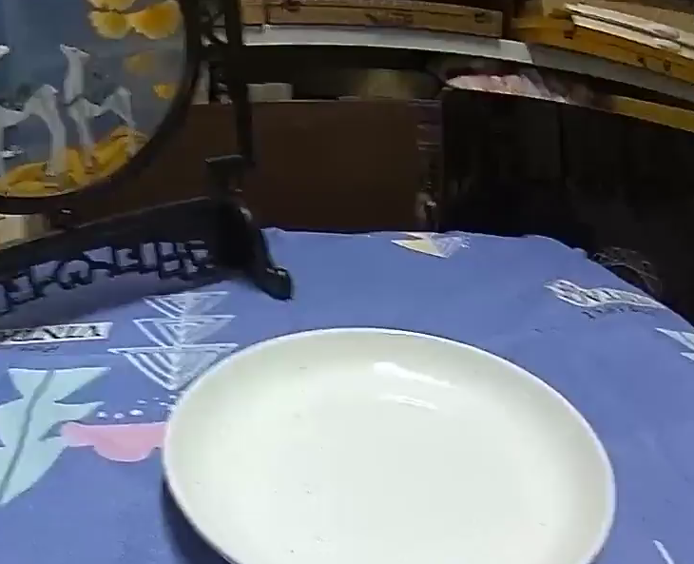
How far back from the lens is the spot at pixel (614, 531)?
292 millimeters
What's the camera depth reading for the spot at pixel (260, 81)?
1285 millimeters
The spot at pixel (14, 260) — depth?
458 millimeters
